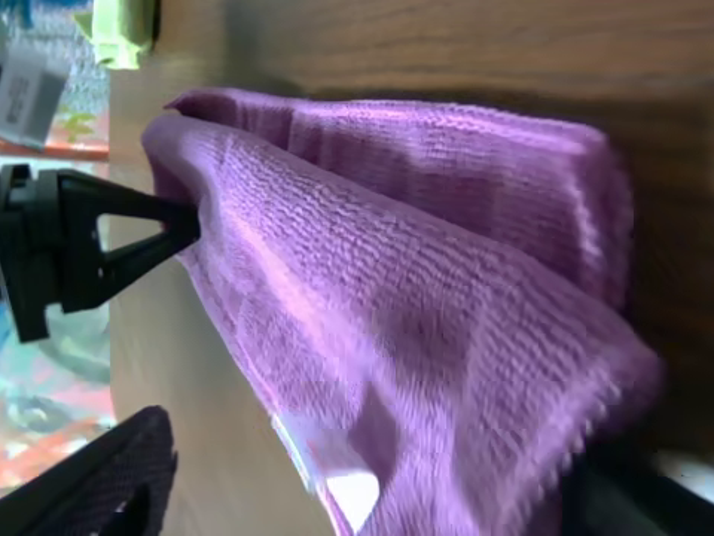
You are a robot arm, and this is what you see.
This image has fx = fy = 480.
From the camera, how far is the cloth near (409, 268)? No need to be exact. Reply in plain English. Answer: It's roughly 0.10 m from the lens.
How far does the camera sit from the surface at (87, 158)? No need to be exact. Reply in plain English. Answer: About 1.02 m from the camera.
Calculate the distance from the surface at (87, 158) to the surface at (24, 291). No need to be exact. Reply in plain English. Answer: Around 0.95 m, point to point.
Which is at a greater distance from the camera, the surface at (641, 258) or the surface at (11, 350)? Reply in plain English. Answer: The surface at (11, 350) sits farther back.
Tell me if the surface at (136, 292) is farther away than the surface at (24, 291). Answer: yes
